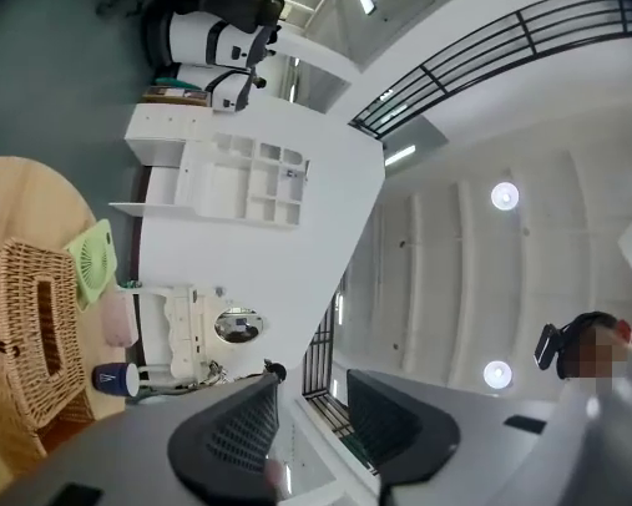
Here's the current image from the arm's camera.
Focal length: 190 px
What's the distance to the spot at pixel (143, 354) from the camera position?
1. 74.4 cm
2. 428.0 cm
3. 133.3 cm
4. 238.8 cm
3.
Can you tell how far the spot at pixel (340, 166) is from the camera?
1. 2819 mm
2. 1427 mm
1.
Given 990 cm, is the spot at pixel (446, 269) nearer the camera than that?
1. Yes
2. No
1.
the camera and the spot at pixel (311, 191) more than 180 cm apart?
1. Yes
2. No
1.
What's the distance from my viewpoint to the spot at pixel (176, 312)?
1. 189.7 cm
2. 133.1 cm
2.
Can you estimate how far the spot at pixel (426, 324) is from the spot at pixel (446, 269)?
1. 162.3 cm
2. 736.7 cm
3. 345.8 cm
1.
